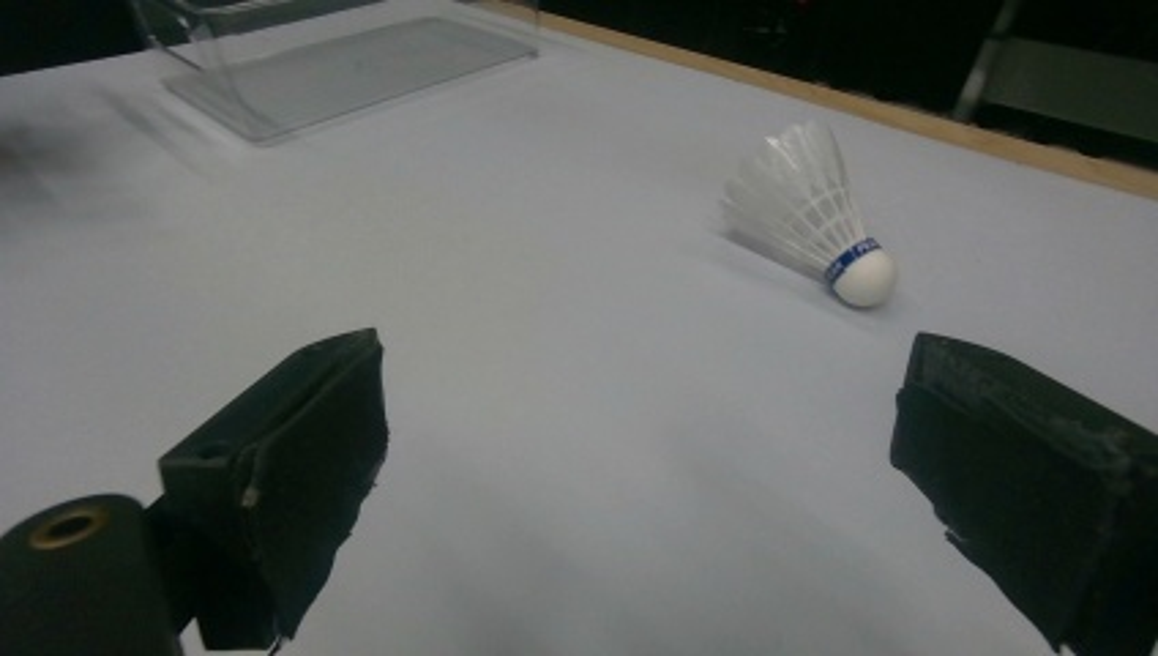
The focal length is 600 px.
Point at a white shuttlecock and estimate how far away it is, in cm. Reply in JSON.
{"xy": [790, 209], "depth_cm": 26.0}
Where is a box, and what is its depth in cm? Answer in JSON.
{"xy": [279, 64], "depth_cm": 47.1}
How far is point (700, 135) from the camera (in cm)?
38.9
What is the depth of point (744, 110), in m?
0.421
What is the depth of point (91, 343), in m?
0.238
